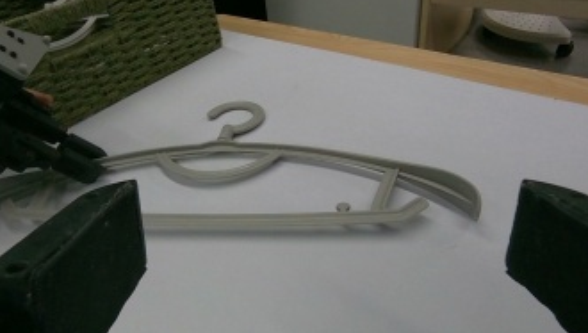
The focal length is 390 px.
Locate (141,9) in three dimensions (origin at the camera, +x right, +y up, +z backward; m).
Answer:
(-0.183, 0.188, -0.462)

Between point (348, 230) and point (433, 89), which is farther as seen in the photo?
point (433, 89)

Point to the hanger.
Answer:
(269,155)

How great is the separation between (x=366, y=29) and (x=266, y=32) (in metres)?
1.09

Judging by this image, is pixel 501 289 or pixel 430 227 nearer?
pixel 501 289

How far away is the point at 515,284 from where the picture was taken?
0.768 ft

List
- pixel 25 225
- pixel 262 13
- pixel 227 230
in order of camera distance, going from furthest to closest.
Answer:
pixel 262 13
pixel 25 225
pixel 227 230

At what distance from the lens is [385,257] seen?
0.852ft

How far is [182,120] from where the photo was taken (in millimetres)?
423

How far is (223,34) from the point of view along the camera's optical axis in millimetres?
610

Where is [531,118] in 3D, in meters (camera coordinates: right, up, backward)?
(0.219, 0.044, -0.357)

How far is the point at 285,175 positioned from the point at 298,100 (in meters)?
0.12

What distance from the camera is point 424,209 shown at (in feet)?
0.94

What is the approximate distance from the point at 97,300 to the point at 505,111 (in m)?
0.39

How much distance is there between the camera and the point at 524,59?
162.4 cm

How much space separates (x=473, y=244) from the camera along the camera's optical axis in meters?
0.26

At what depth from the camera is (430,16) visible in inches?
57.36

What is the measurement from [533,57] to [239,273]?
70.50 inches
